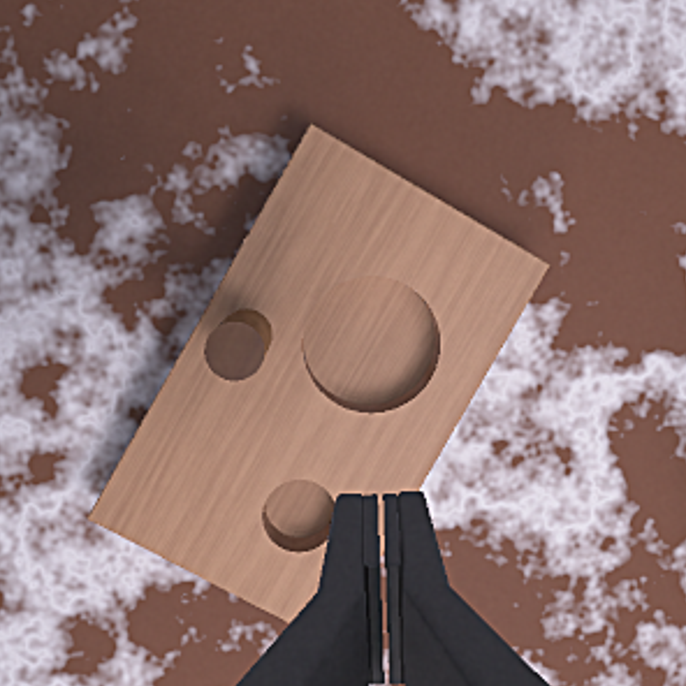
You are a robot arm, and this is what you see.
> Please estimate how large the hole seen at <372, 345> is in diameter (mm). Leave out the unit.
46
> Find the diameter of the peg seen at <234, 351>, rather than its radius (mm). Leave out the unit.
17
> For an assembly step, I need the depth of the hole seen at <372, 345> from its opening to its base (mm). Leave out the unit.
13
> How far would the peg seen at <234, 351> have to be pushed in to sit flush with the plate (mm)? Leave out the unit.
39
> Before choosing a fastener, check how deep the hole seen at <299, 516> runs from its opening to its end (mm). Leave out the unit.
14
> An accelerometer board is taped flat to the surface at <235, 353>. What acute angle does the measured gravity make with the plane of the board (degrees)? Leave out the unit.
90
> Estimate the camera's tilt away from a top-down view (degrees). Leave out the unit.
8
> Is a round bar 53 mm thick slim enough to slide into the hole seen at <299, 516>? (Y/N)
N
